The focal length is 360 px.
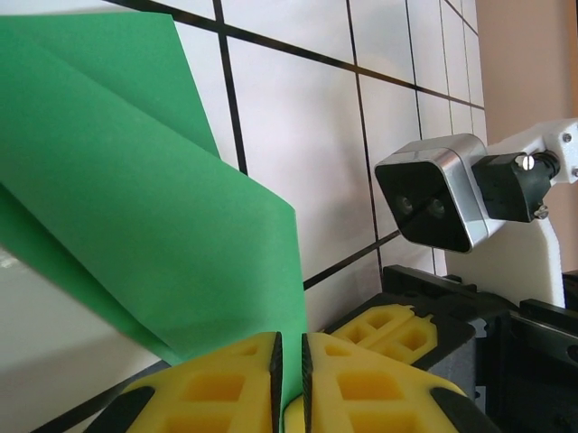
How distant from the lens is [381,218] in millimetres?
215

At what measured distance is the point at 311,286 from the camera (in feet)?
0.512

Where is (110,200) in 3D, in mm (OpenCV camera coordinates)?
(-43, -4, 86)

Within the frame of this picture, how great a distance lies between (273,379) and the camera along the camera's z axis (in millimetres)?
73

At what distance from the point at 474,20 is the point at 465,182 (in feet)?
1.537

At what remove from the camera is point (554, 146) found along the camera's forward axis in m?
0.127

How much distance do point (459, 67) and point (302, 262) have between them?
35.7cm

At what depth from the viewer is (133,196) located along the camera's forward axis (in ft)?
0.294

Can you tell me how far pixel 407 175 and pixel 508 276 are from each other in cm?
5.9

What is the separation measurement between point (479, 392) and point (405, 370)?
0.084 metres

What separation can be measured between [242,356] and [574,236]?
620 mm

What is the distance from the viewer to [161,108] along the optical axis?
10.2 centimetres

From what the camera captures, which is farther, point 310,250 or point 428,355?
point 310,250

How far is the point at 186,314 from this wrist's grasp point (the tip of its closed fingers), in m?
0.031

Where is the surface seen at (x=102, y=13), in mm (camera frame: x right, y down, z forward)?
(-47, -52, 90)

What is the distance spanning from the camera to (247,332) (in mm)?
109

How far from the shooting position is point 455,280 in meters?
0.168

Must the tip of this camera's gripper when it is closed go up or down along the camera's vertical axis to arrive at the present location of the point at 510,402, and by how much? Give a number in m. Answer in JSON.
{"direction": "down", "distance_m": 0.035}

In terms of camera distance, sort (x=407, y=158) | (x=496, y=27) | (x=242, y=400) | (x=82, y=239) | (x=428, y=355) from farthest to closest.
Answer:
(x=496, y=27), (x=407, y=158), (x=428, y=355), (x=82, y=239), (x=242, y=400)

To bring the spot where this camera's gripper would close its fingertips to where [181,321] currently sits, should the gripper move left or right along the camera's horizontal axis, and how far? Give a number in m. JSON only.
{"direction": "left", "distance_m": 0.030}

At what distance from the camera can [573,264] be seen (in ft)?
1.726

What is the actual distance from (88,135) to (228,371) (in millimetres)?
62

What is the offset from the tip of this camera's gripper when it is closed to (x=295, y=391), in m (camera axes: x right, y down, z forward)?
(0.002, 0.028, 0.033)

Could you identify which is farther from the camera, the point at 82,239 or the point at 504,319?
the point at 504,319

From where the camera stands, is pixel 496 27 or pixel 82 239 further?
pixel 496 27

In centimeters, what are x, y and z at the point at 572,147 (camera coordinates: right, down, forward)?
(10.2, -2.5, 12.6)

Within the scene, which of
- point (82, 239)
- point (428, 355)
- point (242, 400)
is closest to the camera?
point (242, 400)
